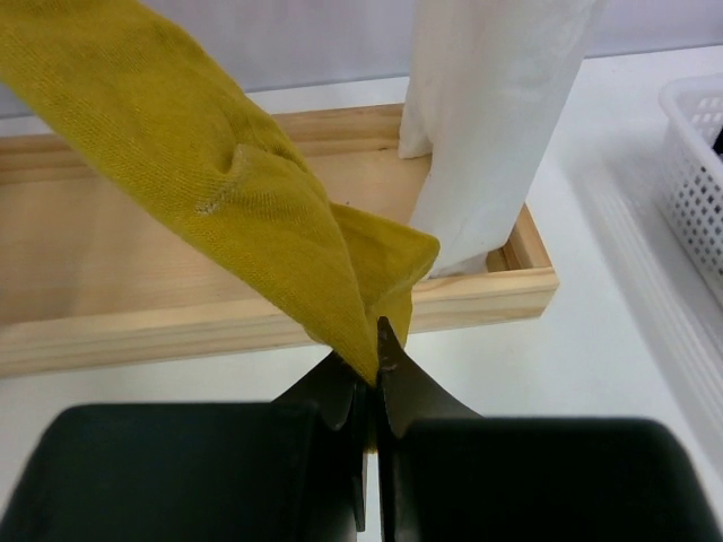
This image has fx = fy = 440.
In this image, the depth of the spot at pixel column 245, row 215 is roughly 10.2 cm.
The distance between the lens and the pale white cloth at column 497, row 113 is 18.6 cm.
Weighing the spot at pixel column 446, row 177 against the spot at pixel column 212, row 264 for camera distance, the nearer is the spot at pixel column 446, row 177.
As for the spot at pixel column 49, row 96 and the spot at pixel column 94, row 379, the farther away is the spot at pixel column 94, row 379.
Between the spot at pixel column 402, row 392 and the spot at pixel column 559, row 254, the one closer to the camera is the spot at pixel column 402, row 392.
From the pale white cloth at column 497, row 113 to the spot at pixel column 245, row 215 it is 13.0 cm.
